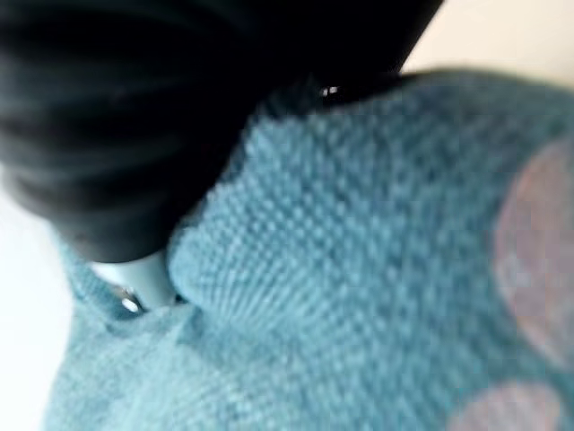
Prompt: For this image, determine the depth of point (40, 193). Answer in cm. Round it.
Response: 6

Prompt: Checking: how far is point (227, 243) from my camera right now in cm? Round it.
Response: 7

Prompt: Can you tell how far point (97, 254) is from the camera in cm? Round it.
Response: 8

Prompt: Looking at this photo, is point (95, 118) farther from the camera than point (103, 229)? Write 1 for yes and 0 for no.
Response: 0

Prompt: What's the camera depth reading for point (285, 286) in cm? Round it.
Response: 6

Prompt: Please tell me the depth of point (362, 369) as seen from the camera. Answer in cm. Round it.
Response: 5

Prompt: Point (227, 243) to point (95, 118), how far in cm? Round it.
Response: 3

